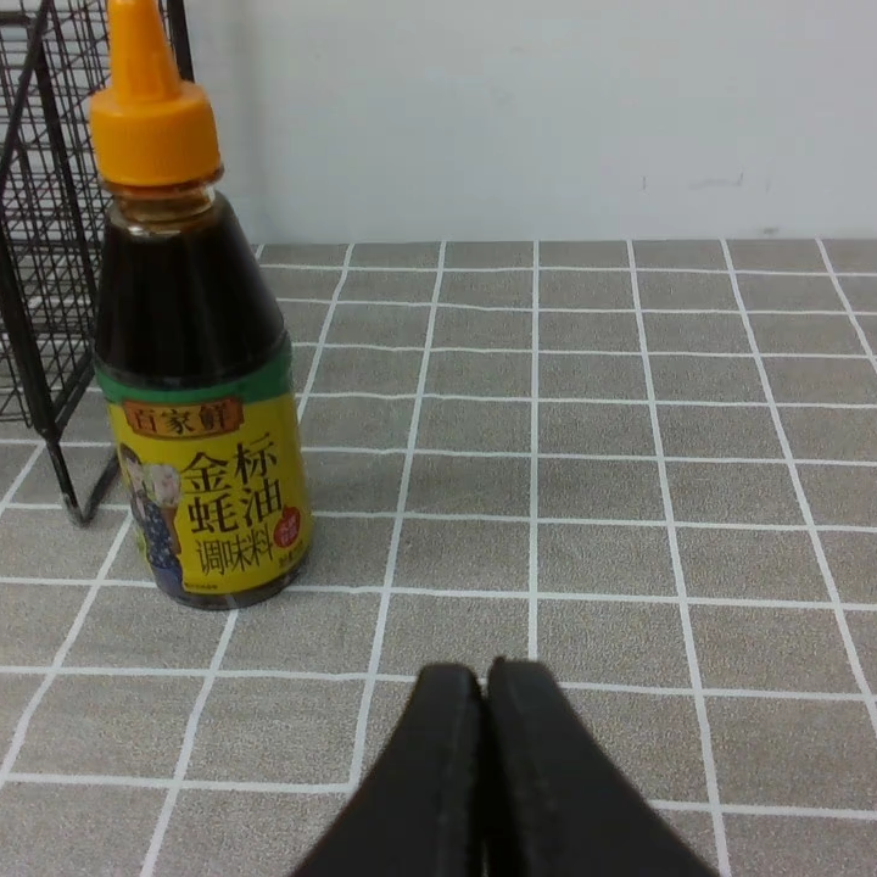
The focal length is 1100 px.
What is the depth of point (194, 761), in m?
0.322
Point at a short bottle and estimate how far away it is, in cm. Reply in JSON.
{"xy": [189, 320], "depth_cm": 31.1}
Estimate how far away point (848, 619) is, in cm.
36.8
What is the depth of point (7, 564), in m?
0.393
